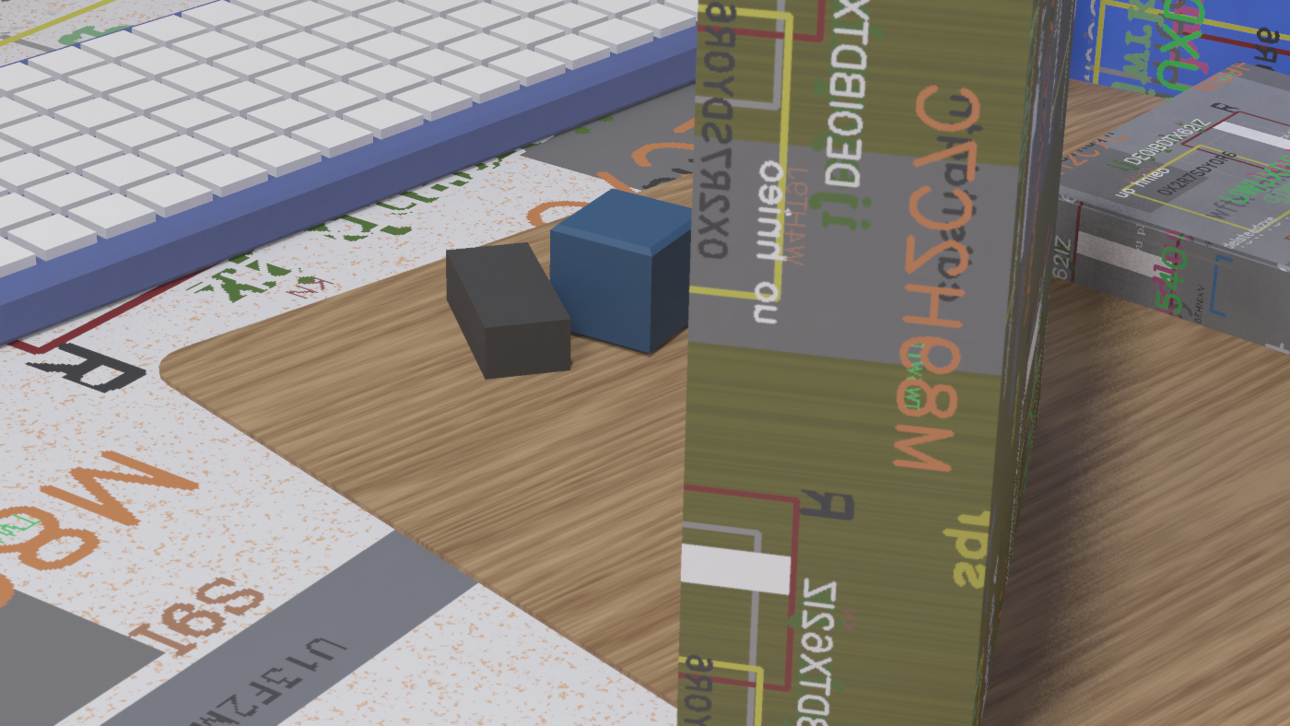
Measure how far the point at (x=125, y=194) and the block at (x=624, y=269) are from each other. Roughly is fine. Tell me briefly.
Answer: Just about 147 millimeters.
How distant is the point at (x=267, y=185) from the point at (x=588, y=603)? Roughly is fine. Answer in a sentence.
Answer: It's about 209 millimeters.
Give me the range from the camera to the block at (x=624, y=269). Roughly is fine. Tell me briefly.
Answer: Depth: 720 millimeters.
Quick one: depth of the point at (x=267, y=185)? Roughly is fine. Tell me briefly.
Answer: Roughly 785 millimeters from the viewpoint.
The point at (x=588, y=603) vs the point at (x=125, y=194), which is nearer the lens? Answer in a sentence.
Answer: It looks like the point at (x=588, y=603) is nearer.
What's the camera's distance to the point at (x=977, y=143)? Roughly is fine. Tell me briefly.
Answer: About 499 millimeters.
